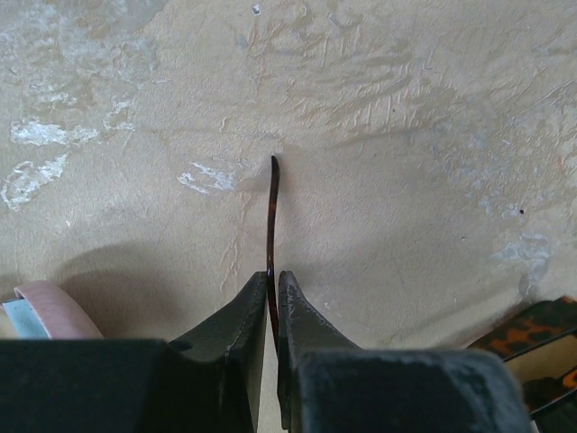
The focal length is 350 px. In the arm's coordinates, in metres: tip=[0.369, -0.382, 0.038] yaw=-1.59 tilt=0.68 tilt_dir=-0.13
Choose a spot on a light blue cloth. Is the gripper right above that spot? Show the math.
Light blue cloth: at (24, 320)
Going straight down, the gripper lands at: (271, 266)
Error right in the picture ≈ -0.102 m
Error up in the picture ≈ -0.015 m
Picture right, in the arm's axes = (cos(yaw), sin(yaw)) = (cos(-1.59), sin(-1.59)) = (-0.019, -1.000)
Picture up, in the arm's axes = (-sin(yaw), cos(yaw)) = (1.000, -0.019)
Move = error right × picture right + error up × picture up = -0.102 × (-0.019, -1.000) + (-0.015) × (1.000, -0.019) = (-0.013, 0.102) m
New position = tip + move = (0.369, -0.382) + (-0.013, 0.102) = (0.356, -0.280) m
Distance to move = √((-0.013)² + 0.102²) = 0.103 m
Lined up (within 0.02 m)? 0.103 ≥ 0.02, so no
